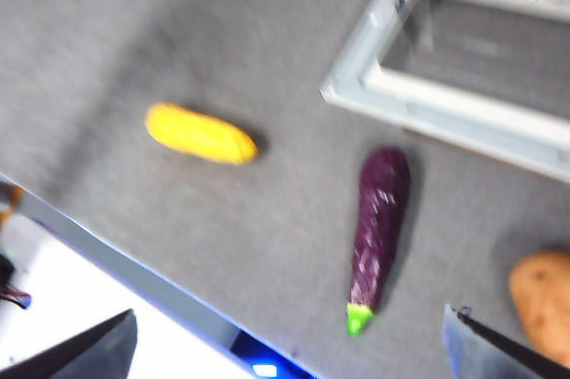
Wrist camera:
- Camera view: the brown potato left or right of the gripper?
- It's right for the brown potato.
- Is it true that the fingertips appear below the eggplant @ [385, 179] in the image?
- Yes.
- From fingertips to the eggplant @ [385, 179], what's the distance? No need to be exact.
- That's about 26 cm.
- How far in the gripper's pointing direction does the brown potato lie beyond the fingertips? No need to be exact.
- Around 15 cm to go.
